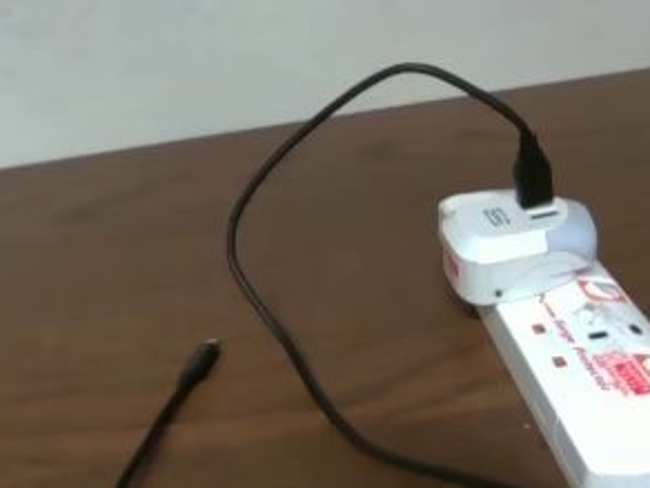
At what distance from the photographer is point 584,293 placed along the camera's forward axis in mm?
336

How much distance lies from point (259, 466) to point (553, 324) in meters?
0.143

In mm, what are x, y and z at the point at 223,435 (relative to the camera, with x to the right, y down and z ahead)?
(-46, 86, 325)

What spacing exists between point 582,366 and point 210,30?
15.57 inches

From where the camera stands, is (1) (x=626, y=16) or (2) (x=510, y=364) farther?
(1) (x=626, y=16)

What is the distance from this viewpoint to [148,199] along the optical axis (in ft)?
1.723

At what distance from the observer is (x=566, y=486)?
28.3 cm

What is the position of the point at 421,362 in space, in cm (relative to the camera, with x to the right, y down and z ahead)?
(4.6, 5.7, 35.1)

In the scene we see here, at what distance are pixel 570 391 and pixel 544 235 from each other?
7.5 cm

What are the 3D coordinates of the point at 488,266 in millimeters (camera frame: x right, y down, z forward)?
(74, 10, 333)

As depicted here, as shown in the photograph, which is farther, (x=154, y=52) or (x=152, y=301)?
(x=154, y=52)

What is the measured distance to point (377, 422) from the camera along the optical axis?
32.2 centimetres

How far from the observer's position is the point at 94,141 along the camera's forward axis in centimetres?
60.1

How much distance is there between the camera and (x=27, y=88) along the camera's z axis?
1.878 feet

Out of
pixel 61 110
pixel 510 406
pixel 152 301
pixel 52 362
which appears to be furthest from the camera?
pixel 61 110

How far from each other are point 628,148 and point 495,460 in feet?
0.967

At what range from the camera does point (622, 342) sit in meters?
0.309

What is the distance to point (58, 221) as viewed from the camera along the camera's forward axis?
20.23 inches

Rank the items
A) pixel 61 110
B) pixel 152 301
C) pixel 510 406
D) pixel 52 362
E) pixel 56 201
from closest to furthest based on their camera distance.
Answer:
1. pixel 510 406
2. pixel 52 362
3. pixel 152 301
4. pixel 56 201
5. pixel 61 110

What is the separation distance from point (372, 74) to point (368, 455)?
0.373m

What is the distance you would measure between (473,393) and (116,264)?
0.243 meters

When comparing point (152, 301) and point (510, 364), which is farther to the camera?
point (152, 301)

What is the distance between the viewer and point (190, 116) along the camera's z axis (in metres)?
0.601
